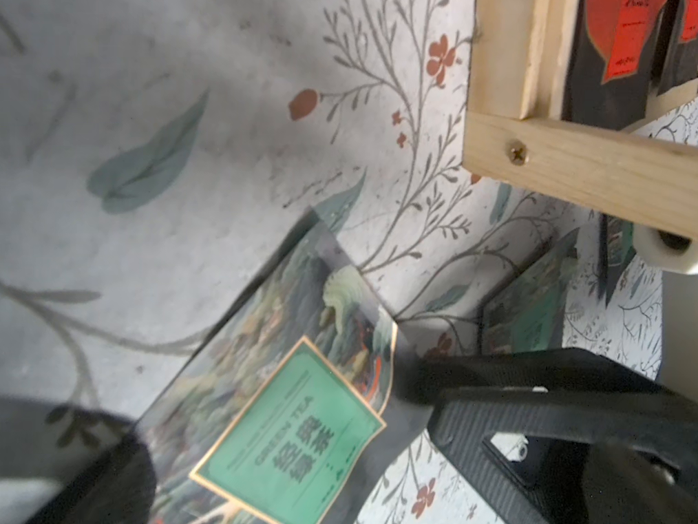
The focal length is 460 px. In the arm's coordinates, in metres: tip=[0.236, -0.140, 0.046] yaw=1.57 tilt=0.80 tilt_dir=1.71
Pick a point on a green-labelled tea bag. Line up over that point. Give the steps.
Green-labelled tea bag: pixel (297, 437)
Spot straight below the gripper: (267, 381)
Error right in the image ≈ 0.007 m
Error up in the image ≈ -0.022 m
Image right, in the arm's axes = (cos(yaw), sin(yaw)) = (cos(1.57), sin(1.57)) = (0.001, 1.000)
Image up, in the arm's axes = (-sin(yaw), cos(yaw)) = (-1.000, 0.001)
Move = error right * image right + error up * image up = 0.007 * (0.001, 1.000) + (-0.022) * (-1.000, 0.001) = (0.022, 0.007) m
Goal = tip + move = (0.236, -0.140) + (0.022, 0.007) = (0.258, -0.133) m
Length of the move = sqrt(0.022^2 + 0.007^2) = 0.023 m
Lined up before moving (within 0.02 m)? 0.023 >= 0.02, so no
